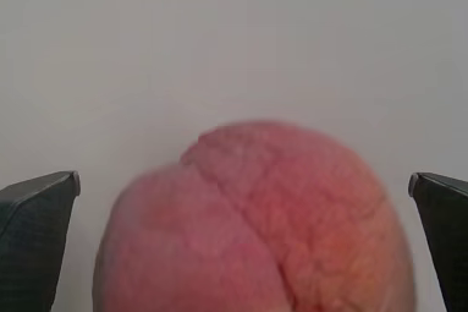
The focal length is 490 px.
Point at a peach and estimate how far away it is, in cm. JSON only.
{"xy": [254, 293], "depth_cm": 6.6}
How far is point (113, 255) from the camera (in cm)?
8.2
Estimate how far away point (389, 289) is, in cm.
8.1
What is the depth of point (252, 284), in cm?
6.7
